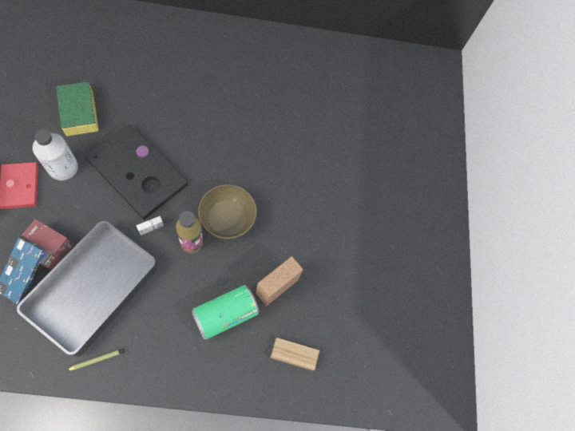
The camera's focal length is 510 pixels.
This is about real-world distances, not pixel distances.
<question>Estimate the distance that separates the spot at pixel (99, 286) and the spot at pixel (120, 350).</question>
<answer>approximately 14.1 cm</answer>
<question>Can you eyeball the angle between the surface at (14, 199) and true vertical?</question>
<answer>approximately 90 degrees</answer>
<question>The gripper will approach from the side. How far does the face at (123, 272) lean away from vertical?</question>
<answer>approximately 90 degrees</answer>
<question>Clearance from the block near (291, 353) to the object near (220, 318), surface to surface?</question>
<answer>approximately 6.0 cm</answer>
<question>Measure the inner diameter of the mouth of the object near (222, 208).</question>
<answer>approximately 12.1 cm</answer>
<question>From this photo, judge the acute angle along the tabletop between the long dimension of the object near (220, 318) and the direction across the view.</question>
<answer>approximately 27 degrees</answer>
